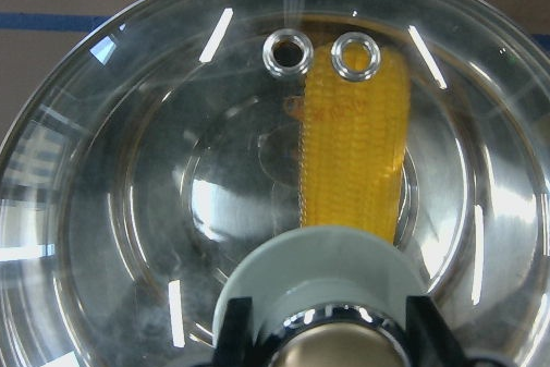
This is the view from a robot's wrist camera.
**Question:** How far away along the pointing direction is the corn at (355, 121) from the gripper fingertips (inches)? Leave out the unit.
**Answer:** 2.9

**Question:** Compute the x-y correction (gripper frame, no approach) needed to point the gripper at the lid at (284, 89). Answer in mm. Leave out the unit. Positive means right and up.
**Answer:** [-16, 74]

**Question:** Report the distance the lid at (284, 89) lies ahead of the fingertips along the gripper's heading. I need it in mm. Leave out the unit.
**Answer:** 117

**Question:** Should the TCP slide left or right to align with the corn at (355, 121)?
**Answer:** right

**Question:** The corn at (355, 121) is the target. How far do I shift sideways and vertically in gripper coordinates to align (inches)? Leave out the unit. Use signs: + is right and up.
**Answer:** [0.7, 2.4]

